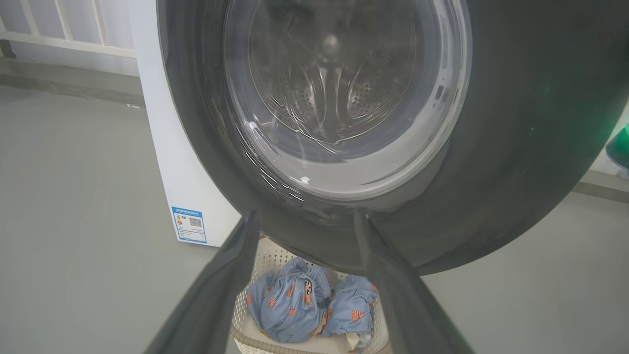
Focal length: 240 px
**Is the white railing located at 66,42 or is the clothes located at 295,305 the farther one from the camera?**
the white railing

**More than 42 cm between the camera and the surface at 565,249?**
yes

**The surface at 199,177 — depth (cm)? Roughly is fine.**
47 cm

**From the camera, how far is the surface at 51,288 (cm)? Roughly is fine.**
47 cm

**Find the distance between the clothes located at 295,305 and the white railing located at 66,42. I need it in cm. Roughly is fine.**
165 cm

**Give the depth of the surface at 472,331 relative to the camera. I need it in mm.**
560 mm

